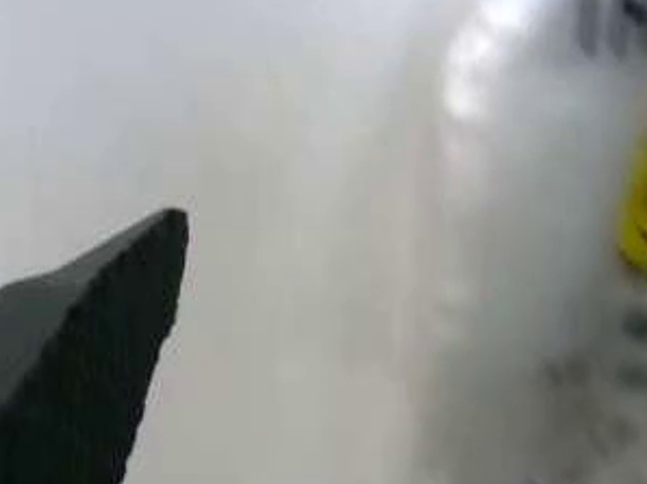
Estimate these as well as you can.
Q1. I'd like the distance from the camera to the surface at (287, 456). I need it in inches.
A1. About 16.7 inches

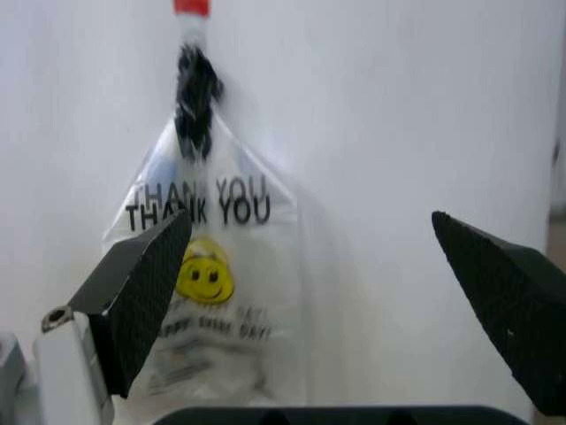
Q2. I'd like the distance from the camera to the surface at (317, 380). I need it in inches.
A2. About 18.8 inches

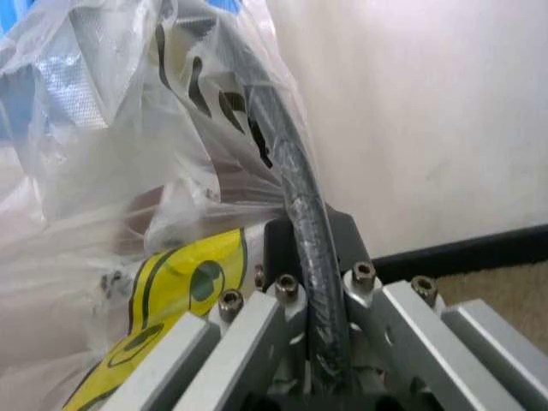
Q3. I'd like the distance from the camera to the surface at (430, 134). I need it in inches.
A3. About 14.6 inches

